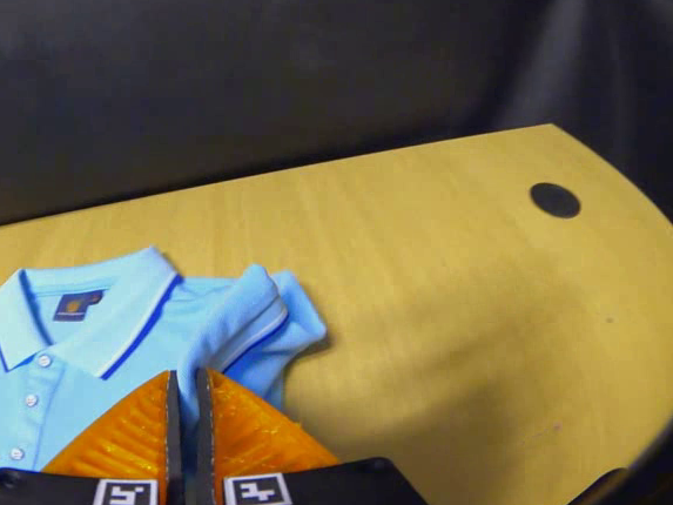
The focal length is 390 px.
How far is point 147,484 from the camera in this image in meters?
0.063

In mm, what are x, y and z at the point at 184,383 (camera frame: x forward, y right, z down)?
(126, -52, 58)

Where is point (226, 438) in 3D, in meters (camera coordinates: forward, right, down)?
(0.096, -0.026, 0.063)

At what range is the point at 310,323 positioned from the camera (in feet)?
0.689

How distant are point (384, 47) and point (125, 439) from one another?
38.4 centimetres

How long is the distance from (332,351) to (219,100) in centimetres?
25.2

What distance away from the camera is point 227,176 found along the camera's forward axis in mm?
360

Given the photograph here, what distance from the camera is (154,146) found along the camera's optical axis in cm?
30.4

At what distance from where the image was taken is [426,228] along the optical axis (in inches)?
11.96

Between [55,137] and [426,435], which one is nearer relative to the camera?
[426,435]

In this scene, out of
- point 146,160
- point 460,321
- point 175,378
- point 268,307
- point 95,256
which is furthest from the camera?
point 146,160

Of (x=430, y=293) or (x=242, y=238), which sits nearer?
(x=430, y=293)

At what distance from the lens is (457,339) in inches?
8.96

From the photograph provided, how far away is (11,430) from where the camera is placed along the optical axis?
0.143m

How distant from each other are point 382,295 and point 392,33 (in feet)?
0.892

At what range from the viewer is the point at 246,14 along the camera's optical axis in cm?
24.7

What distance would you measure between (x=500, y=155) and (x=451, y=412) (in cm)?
31.0

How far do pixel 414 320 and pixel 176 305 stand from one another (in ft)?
0.524

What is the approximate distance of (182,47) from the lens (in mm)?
247

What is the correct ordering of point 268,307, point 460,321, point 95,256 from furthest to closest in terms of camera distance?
1. point 95,256
2. point 460,321
3. point 268,307

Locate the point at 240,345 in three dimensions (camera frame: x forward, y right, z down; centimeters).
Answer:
(16.8, -4.2, 5.0)

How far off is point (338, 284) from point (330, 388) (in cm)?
8.4

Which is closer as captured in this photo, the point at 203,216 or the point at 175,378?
the point at 175,378
